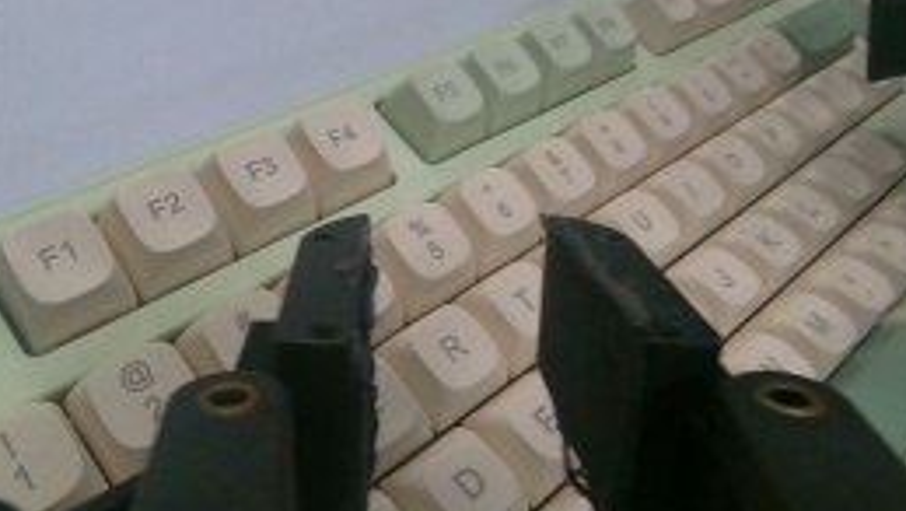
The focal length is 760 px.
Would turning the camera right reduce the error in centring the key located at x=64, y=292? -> no
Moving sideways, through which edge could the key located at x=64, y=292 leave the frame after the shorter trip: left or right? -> left
